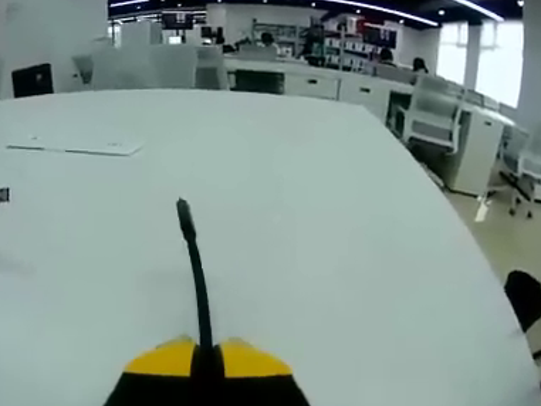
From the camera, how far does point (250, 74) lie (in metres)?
2.499

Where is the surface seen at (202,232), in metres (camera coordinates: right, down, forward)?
(-0.058, 0.025, 0.250)

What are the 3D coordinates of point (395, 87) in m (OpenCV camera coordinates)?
(1.065, -0.914, 2.162)

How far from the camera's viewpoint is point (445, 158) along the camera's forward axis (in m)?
2.461

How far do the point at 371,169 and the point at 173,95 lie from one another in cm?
64.2

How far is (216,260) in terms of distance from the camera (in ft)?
0.726

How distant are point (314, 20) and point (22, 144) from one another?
19.772 ft

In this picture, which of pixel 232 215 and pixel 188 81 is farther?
pixel 188 81

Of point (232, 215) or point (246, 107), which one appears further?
point (246, 107)

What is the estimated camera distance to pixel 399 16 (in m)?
5.344

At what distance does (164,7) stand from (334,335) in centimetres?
650.3

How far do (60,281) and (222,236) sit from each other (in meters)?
0.137

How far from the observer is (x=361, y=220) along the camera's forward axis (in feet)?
0.966

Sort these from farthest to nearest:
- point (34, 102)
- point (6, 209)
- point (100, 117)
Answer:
point (34, 102)
point (100, 117)
point (6, 209)

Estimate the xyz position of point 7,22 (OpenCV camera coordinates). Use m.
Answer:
(-2.528, -1.899, 1.683)

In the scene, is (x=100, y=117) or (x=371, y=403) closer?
(x=371, y=403)

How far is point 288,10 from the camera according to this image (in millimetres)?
5213

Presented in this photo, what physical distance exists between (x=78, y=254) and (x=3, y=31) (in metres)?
3.454

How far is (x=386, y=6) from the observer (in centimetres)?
520.9

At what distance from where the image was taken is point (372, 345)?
16.7 cm

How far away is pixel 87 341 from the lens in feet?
0.452

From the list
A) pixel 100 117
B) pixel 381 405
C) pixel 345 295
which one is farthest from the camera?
pixel 100 117

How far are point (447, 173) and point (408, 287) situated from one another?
2733mm
